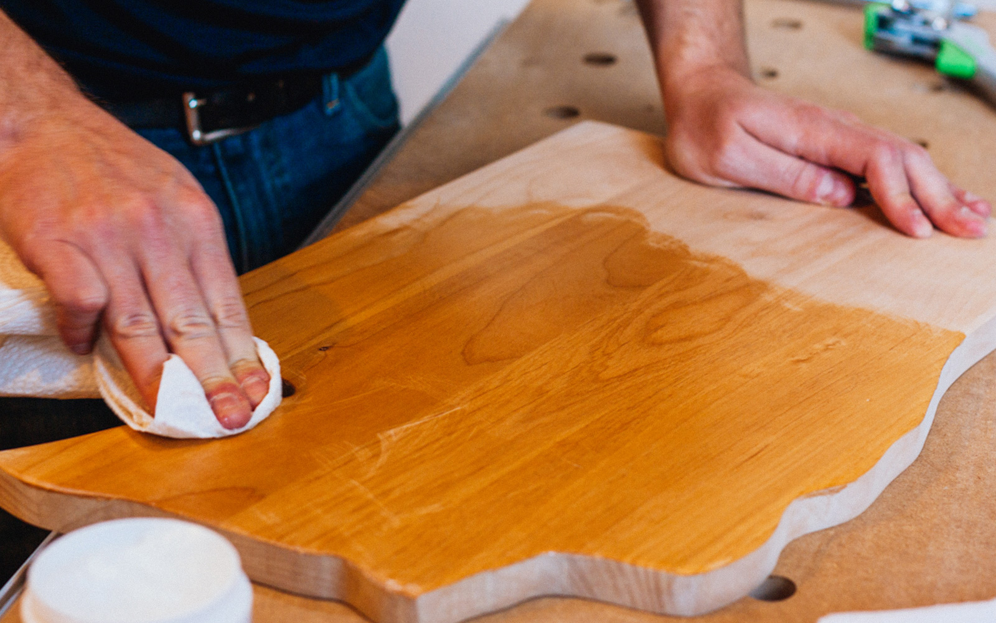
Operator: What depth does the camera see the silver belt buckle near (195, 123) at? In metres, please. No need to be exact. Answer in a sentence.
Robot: The camera is separated from the silver belt buckle near (195, 123) by 1.03m.
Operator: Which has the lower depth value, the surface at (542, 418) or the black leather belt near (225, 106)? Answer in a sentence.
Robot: Of the surface at (542, 418) and the black leather belt near (225, 106), the camera is closer to the surface at (542, 418).
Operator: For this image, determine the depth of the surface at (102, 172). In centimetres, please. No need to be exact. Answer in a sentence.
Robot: The depth of the surface at (102, 172) is 78cm.
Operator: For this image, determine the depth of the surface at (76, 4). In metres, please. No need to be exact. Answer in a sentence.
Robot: The surface at (76, 4) is at a depth of 0.96m.
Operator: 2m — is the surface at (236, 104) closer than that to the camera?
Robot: Yep
